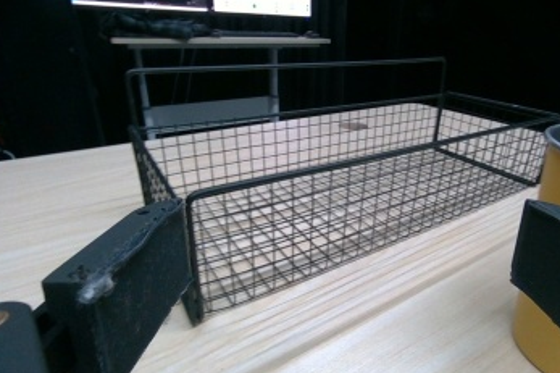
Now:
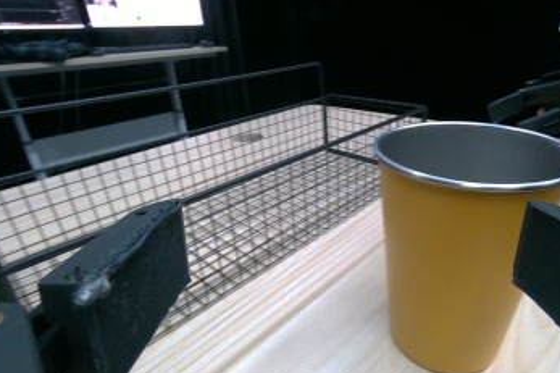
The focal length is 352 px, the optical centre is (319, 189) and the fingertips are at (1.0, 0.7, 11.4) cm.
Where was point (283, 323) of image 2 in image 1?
[397, 302]
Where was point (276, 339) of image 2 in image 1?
[390, 316]
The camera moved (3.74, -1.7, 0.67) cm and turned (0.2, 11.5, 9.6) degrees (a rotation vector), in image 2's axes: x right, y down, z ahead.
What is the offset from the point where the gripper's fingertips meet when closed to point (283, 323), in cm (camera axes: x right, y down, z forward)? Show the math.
Same point in image 1: (397, 302)
Lens distortion: small
With the camera's turn undone = (397, 302) rotated by (-0.2, -11.5, -9.6) degrees = (343, 292)
Parallax in x = 343 − 283 = 60 px
Pixels from centre = 343 − 319 = 24 px
Depth = (focal length × move right − pixels from centre × move ahead) ÷ parallax = (352 × 3.74 − 24 × 0.67) ÷ 60 = (1316.48 − 16.08) ÷ 60 = 1300.4 ÷ 60 = 21.7 cm
Right of the camera = (x − centre x) × depth ÷ focal length = (283 − 319) × 21.7 ÷ 352 = -2.2 cm
Down from the camera = (y − centre y) × depth ÷ focal length = (323 − 189) × 21.7 ÷ 352 = 8.3 cm
Offset = (right, down, depth) − fingertips = (-2.2, 8.3, 21.7) − (1.0, 0.7, 11.4) = (-3.2, 7.6, 10.3) cm
Would the fingertips close on that exact spot? no
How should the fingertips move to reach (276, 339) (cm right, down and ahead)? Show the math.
Same point in image 1: (390, 316)
Lens distortion: small
With the camera's turn undone = (390, 316) rotated by (-0.2, -11.5, -9.6) degrees = (338, 307)
Parallax in x = 338 − 276 = 62 px
Pixels from centre = 338 − 319 = 19 px
Depth = (focal length × move right − pixels from centre × move ahead) ÷ parallax = (352 × 3.74 − 19 × 0.67) ÷ 62 = (1316.48 − 12.73) ÷ 62 = 1303.75 ÷ 62 = 21.0 cm
Right of the camera = (x − centre x) × depth ÷ focal length = (276 − 319) × 21.0 ÷ 352 = -2.6 cm
Down from the camera = (y − centre y) × depth ÷ focal length = (339 − 189) × 21.0 ÷ 352 = 8.9 cm
Offset = (right, down, depth) − fingertips = (-2.6, 8.9, 21.0) − (1.0, 0.7, 11.4) = (-3.6, 8.2, 9.6) cm
Would the fingertips close on that exact spot? no
